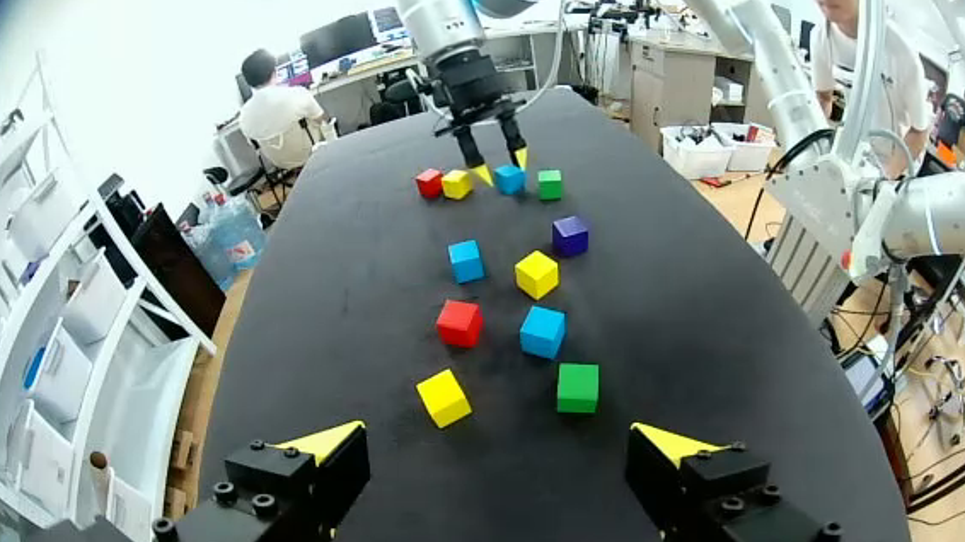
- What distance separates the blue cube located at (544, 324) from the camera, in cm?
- It's about 30.0 cm away.
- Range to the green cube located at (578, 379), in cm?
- That's 26.1 cm.
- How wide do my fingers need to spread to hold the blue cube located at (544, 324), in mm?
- 36 mm or so.
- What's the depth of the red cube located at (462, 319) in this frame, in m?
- The camera is 0.316 m from the red cube located at (462, 319).
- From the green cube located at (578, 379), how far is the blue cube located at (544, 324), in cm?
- Around 5.9 cm.
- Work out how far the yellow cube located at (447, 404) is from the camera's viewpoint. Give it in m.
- Approximately 0.262 m.
